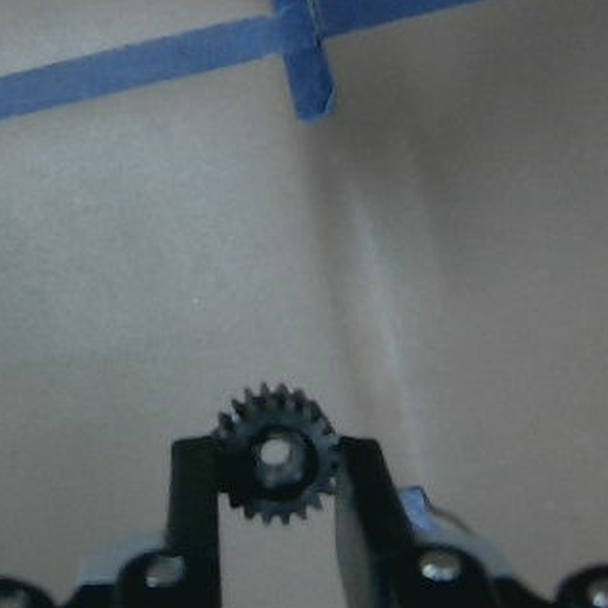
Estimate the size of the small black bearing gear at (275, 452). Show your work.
True size: about 2.1 cm
Edge pixels: (275, 390), (275, 516)
Size in the image = 516 - 390 = 126 px
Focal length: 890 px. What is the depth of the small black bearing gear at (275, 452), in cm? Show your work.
Depth = focal length * true size / size in the image = 890 * 2.1 / 126 = 14.8 cm
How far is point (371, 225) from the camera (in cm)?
21.2
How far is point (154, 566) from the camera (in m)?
0.113
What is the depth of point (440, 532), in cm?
23.0
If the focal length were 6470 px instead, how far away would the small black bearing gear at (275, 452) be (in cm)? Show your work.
Depth = focal length * true size / size in the image = 6470 * 2.1 / 126 = 107.8 cm
